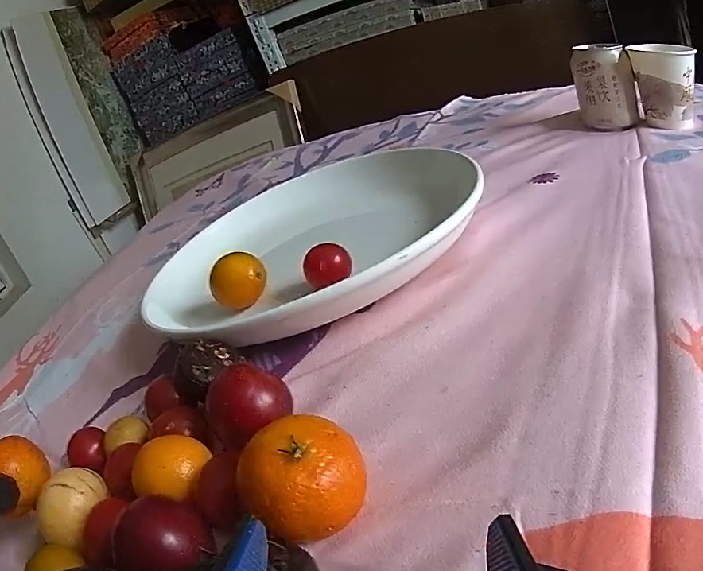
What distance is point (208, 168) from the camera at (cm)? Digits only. 148.3
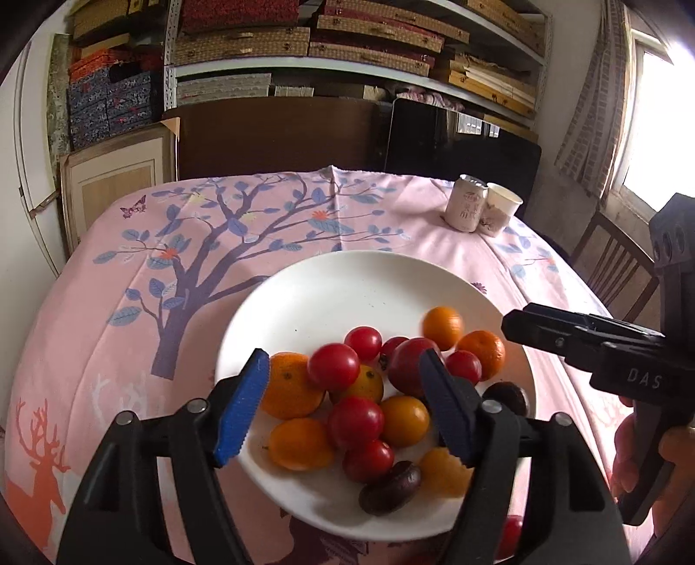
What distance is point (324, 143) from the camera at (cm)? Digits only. 99.0
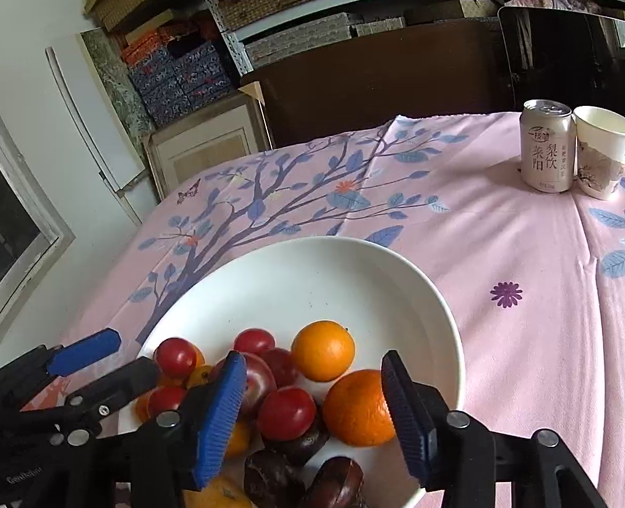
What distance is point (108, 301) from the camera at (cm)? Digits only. 39.8
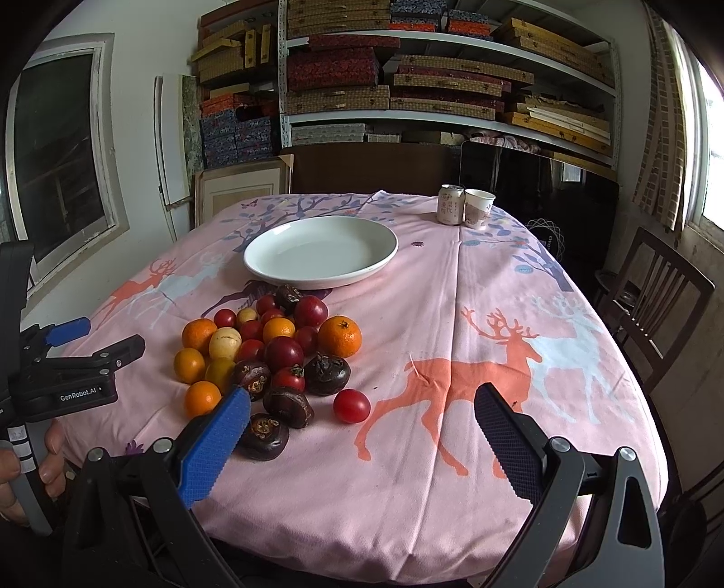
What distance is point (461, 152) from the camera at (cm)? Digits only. 110.7
